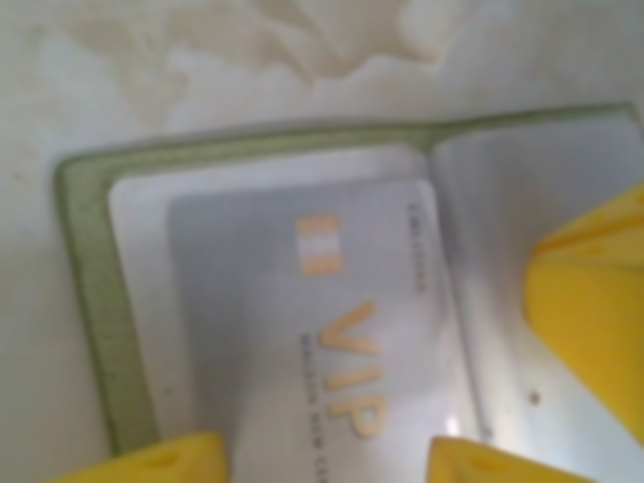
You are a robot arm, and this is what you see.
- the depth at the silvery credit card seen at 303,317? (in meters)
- Around 0.108 meters.
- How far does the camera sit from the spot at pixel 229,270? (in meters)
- Around 0.103 meters.
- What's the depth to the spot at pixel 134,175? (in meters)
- Around 0.097 meters.
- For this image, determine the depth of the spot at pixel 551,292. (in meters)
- Around 0.100 meters.
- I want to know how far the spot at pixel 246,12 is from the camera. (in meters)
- Around 0.111 meters.
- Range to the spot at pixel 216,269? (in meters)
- Around 0.102 meters.
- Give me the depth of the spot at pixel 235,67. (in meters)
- Around 0.108 meters.
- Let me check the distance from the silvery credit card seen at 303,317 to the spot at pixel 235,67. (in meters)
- Around 0.052 meters.
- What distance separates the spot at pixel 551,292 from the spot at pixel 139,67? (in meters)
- Around 0.087 meters.
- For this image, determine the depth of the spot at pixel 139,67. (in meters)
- Around 0.100 meters.
